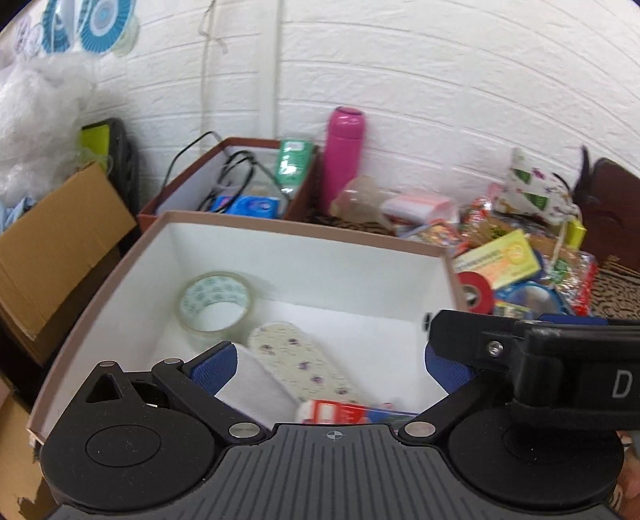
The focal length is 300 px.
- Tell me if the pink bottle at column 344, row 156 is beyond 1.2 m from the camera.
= no
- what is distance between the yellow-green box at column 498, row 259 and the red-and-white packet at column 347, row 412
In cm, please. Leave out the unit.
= 30.1
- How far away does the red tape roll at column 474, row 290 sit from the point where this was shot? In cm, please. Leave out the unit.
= 36.7
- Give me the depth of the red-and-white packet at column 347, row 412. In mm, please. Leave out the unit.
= 231
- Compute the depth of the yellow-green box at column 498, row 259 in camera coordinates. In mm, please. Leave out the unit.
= 380
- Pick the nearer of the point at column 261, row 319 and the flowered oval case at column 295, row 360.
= flowered oval case at column 295, row 360
